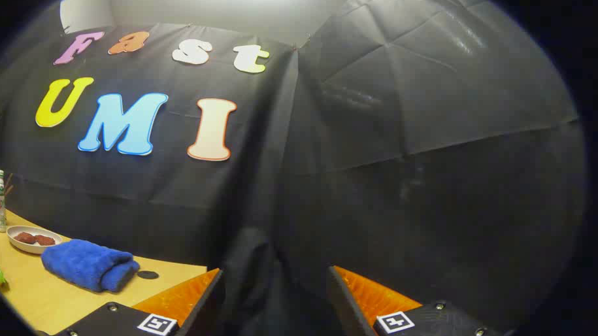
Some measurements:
| 3D distance between the point at 395,309 and the point at 179,149 | 60.9 centimeters |
| the point at 179,149 z distance from camera | 52.2 centimeters |
| nearest to cam (the point at 232,112|the point at 139,153) | the point at 139,153 |
